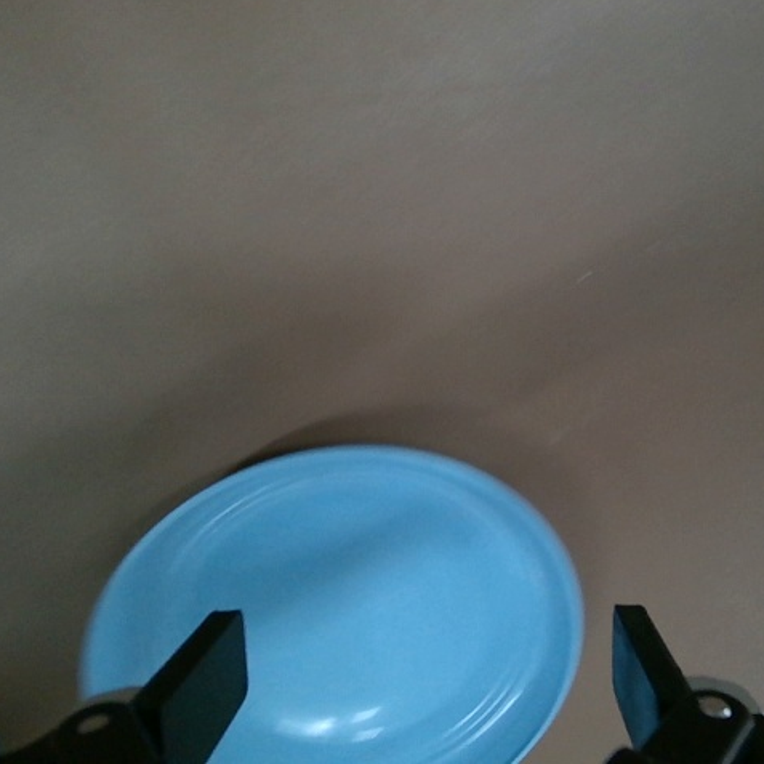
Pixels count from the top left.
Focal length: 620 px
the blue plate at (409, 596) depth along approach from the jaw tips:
10.8 cm
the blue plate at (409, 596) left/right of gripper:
left
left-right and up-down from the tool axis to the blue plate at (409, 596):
left: 1.8 cm; down: 4.1 cm
